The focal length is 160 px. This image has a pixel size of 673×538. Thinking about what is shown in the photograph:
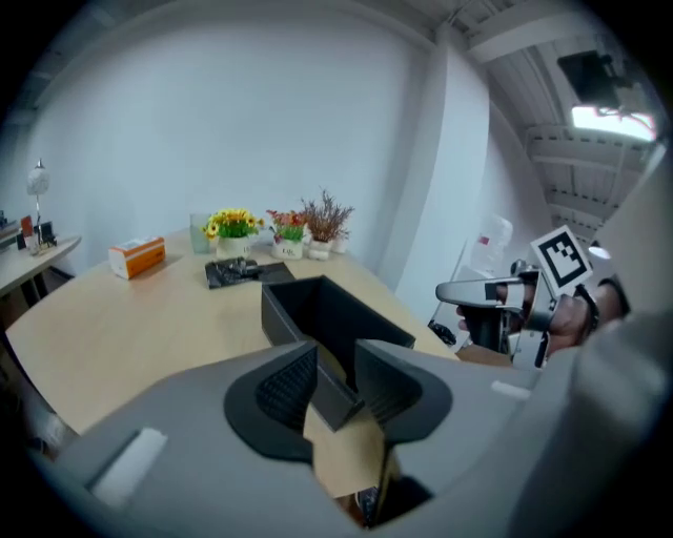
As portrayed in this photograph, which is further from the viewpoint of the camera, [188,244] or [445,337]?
[445,337]

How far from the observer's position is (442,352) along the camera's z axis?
304 mm

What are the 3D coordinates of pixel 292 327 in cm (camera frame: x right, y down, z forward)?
(-5.1, 7.2, 17.9)

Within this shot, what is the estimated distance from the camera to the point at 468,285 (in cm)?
16.2

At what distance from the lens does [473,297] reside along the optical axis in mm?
155

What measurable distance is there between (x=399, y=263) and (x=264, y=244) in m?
0.799

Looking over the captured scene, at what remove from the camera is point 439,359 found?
0.070 meters

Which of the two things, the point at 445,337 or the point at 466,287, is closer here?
the point at 466,287

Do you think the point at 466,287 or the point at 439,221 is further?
the point at 439,221

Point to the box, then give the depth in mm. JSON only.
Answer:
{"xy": [338, 314], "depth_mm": 264}

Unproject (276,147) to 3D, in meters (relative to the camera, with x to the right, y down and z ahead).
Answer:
(-0.330, -0.664, 0.728)

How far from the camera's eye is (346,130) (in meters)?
0.769

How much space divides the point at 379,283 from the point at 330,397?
1.682 feet

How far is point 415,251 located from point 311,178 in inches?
29.80

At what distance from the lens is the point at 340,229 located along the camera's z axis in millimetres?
689

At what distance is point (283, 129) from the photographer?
2.282ft

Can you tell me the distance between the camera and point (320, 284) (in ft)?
0.935

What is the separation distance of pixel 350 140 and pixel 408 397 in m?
1.106
